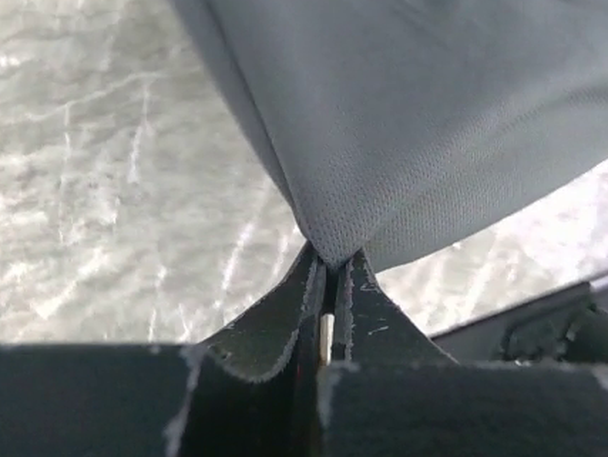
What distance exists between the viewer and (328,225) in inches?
5.33

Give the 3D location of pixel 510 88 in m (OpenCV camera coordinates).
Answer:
(0.067, -0.046, 0.174)

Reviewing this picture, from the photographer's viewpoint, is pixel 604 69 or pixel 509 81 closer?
pixel 509 81

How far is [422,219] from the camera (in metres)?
0.159

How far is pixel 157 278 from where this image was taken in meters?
0.296

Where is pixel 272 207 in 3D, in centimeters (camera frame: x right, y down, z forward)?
(-1.7, -1.2, 31.2)

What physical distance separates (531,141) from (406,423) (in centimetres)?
17.5

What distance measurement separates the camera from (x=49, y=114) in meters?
0.243

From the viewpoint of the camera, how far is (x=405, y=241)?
15.8 centimetres

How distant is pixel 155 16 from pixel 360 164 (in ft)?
0.492

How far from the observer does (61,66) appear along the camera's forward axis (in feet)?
0.781

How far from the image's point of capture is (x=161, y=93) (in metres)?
0.261

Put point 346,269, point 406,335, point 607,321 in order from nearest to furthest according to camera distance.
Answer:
point 406,335 < point 346,269 < point 607,321

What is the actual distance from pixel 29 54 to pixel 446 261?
0.288m

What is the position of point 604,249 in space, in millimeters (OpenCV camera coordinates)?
(285, 21, 504)

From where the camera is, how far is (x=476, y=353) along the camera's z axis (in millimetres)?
458

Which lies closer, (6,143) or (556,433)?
(556,433)

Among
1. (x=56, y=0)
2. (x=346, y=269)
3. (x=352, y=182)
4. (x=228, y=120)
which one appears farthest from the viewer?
(x=228, y=120)

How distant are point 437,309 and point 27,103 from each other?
0.299 meters

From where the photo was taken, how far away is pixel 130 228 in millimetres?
279

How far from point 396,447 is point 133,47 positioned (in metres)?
0.249

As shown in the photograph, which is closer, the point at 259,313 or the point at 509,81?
the point at 259,313

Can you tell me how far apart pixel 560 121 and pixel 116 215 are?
0.201m
